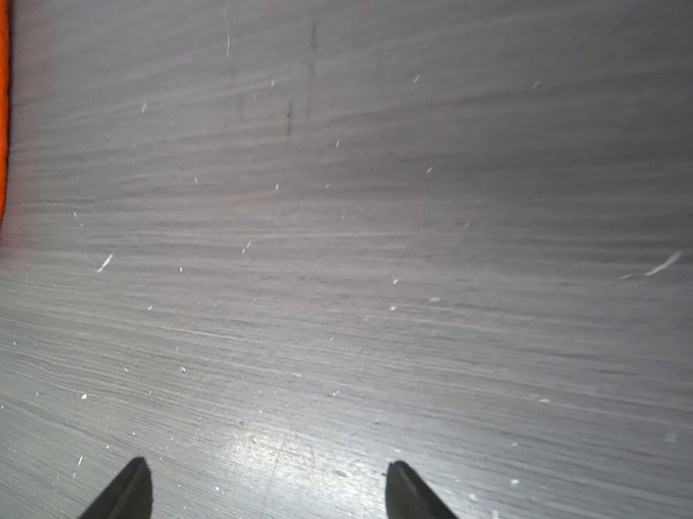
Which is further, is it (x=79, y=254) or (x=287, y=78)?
(x=79, y=254)

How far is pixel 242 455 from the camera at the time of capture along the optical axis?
0.224m

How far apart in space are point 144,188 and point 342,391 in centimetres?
20.3

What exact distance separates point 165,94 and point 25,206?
0.195 m

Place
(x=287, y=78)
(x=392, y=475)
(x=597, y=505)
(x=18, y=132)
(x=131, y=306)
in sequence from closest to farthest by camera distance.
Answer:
(x=392, y=475)
(x=597, y=505)
(x=287, y=78)
(x=131, y=306)
(x=18, y=132)

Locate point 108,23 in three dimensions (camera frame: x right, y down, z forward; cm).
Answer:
(-19.4, -18.3, 26.1)

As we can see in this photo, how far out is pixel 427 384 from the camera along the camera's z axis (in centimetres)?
19.7

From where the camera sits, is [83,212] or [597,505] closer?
[597,505]

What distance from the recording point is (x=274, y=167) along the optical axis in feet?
0.728

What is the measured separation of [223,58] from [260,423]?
23.3cm

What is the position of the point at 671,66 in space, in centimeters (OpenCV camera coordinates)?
(12.7, -7.3, 17.9)

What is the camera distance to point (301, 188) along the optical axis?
0.713 feet

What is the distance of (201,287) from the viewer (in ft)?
0.768

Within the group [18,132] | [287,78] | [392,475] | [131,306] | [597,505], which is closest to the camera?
[392,475]

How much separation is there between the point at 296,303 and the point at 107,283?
17.3 centimetres

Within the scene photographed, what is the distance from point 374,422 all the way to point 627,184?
15.6 cm

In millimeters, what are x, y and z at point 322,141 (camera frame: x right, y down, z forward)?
(-16, -66, 215)

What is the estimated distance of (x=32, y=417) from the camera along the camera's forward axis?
28.2 centimetres

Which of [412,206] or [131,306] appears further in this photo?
[131,306]

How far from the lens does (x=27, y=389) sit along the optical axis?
0.936 ft

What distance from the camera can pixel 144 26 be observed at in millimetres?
251

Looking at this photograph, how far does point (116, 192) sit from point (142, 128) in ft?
0.175

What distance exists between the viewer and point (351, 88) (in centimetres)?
21.1
